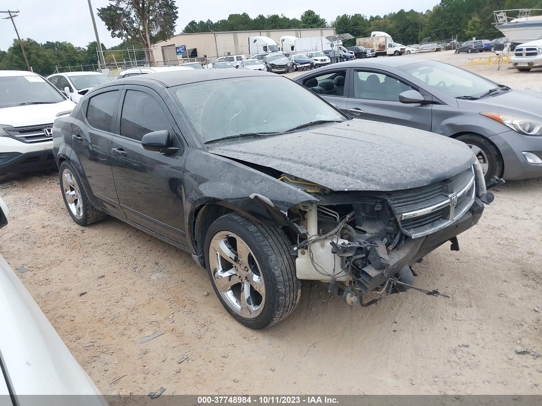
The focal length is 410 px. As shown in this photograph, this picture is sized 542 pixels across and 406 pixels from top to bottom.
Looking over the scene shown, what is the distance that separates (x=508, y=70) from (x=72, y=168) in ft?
67.4

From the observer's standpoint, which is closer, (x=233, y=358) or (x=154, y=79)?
(x=233, y=358)

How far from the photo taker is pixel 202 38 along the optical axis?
1940 inches

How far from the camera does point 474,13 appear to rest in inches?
3076

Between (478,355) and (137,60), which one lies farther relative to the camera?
(137,60)

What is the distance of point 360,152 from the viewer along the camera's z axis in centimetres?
276

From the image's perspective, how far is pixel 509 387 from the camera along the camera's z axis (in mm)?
2309

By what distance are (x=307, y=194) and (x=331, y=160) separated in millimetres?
395

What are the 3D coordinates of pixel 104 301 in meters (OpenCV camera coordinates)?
(-1.43, 0.84, 3.51)

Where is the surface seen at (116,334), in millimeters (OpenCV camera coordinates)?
(-1157, 987, 3062)

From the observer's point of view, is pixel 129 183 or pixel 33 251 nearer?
pixel 129 183

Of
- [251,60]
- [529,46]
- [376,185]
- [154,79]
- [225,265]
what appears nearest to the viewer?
[376,185]

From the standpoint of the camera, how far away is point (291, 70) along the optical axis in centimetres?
3300

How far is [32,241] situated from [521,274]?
16.8 ft

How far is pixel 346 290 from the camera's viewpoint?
8.24ft

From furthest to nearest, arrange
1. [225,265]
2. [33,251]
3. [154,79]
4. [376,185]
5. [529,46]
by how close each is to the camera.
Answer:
1. [529,46]
2. [33,251]
3. [154,79]
4. [225,265]
5. [376,185]

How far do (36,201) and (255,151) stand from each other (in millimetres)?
4957

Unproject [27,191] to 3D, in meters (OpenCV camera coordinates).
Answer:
(-4.17, -0.20, 7.00)

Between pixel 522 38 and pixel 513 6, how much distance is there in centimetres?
6163

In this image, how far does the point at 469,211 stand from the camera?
2.87 m

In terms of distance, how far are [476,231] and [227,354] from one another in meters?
2.83

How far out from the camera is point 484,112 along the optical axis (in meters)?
4.93

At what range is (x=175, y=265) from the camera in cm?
398
